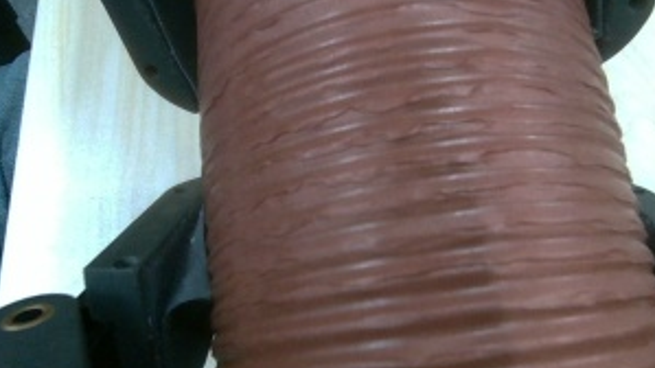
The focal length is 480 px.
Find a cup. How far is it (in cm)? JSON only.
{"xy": [410, 60], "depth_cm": 6.0}
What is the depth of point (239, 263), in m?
0.066
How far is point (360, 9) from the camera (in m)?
0.061
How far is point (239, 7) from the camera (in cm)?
7.0
